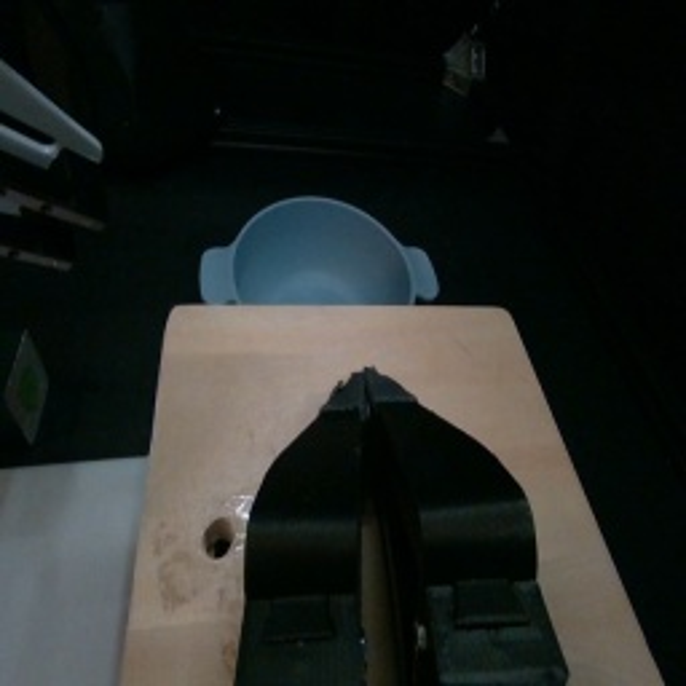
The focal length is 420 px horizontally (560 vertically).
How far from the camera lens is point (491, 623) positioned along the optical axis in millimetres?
68

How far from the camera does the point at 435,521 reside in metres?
0.07

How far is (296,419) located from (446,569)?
0.08 metres

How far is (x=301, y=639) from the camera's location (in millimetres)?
68

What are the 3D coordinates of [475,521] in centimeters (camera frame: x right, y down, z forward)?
(2.3, 2.3, 7.2)

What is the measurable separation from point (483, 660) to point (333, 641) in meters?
0.02

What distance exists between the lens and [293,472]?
0.09 meters

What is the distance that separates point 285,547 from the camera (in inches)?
2.82

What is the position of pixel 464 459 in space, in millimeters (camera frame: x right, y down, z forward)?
(25, 18, 86)

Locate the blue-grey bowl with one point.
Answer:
[322, 261]

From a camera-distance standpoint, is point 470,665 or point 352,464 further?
point 352,464

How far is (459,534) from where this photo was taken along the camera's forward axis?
0.235 ft

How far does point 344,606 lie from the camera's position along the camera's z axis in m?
0.07

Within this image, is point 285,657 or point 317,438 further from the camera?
point 317,438

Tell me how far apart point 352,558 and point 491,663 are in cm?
2.4

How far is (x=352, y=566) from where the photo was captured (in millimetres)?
71
